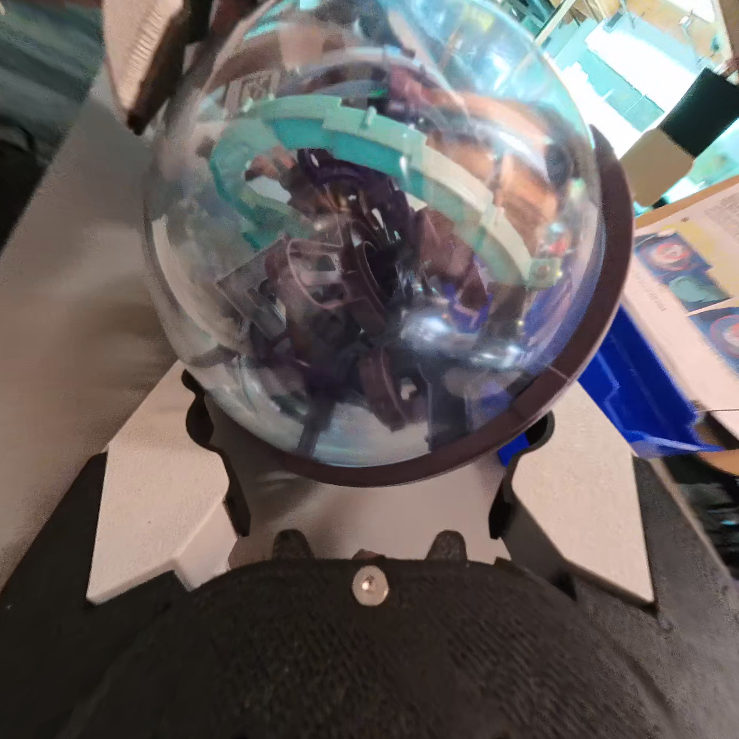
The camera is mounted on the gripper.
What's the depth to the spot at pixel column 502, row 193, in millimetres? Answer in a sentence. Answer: From the viewpoint of this photo, the spot at pixel column 502, row 193 is 68 mm away.
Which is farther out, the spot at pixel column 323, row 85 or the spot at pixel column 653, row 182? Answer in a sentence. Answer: As for the spot at pixel column 323, row 85 and the spot at pixel column 653, row 182, the farther away is the spot at pixel column 653, row 182.
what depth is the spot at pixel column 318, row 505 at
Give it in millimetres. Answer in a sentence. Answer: The camera sees the spot at pixel column 318, row 505 at a depth of 159 mm.
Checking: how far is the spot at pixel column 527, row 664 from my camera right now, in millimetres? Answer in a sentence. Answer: The range from the camera to the spot at pixel column 527, row 664 is 42 mm.
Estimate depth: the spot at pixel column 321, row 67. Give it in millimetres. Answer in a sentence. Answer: From the lens, the spot at pixel column 321, row 67 is about 69 mm away.
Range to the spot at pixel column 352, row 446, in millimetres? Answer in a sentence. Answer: From where the picture was taken, the spot at pixel column 352, row 446 is about 87 mm away.
